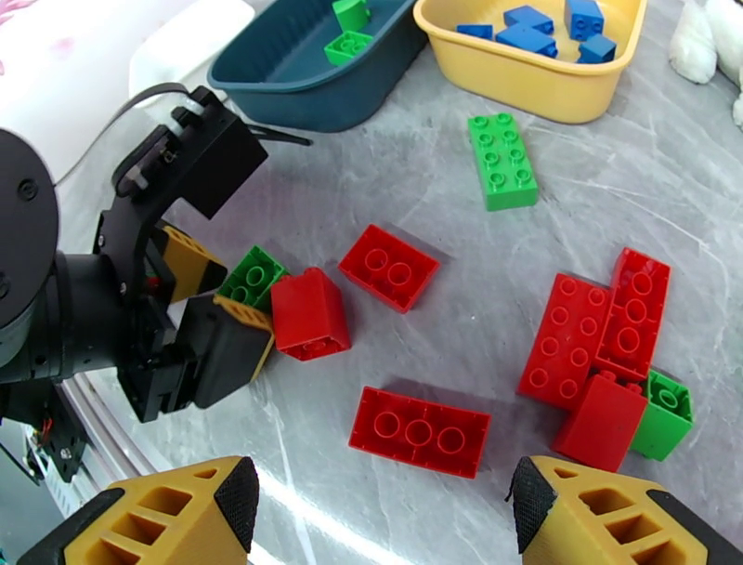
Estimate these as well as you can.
<question>Hey, if I nudge the gripper 40 cm forward, are the fingertips going to end up past the yellow container @ [558, 89]?</question>
<answer>yes</answer>
<question>Sideways direction to move the gripper away from the long green brick @ [504, 165]?</question>
<answer>left</answer>
<question>Which way must the yellow container @ [558, 89] move to be centred horizontally in the photo, right or left?</question>
<answer>left</answer>
